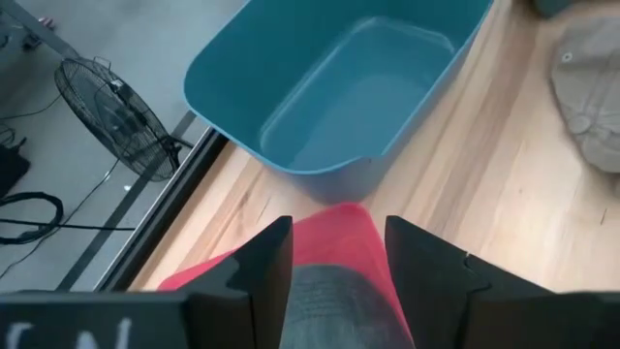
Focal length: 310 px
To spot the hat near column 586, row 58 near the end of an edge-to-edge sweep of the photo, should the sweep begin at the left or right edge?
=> left
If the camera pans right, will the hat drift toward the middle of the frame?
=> yes
